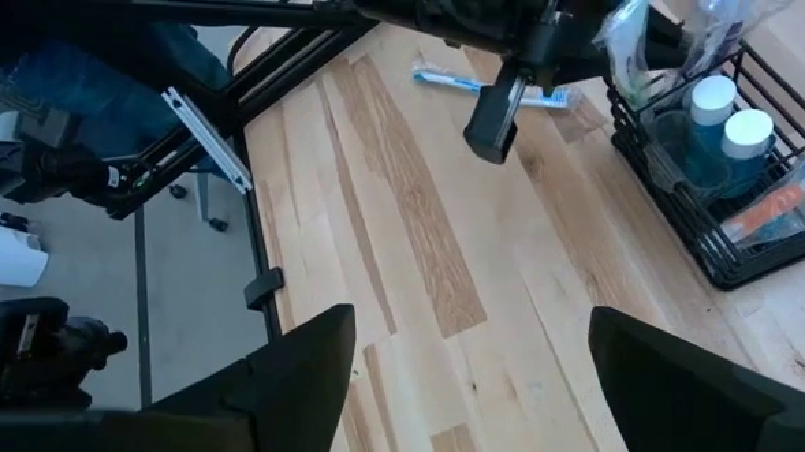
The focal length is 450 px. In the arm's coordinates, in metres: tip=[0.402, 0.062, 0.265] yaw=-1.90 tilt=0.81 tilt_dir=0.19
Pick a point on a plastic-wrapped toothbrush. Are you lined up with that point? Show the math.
Plastic-wrapped toothbrush: at (428, 74)
Going straight down, the gripper lands at: (608, 372)
Error right in the image ≈ -0.149 m
Error up in the image ≈ 0.322 m
Image right, in the arm's axes = (cos(yaw), sin(yaw)) = (cos(-1.90), sin(-1.90)) = (-0.323, -0.946)
Image up, in the arm's axes = (-sin(yaw), cos(yaw)) = (0.946, -0.323)
Move = error right * image right + error up * image up = -0.149 * (-0.323, -0.946) + 0.322 * (0.946, -0.323) = (0.353, 0.037) m
New position = tip + move = (0.402, 0.062) + (0.353, 0.037) = (0.755, 0.099) m
Length of the move = sqrt(0.353^2 + 0.037^2) = 0.355 m
Lined up (within 0.02 m)? 0.355 >= 0.02, so no
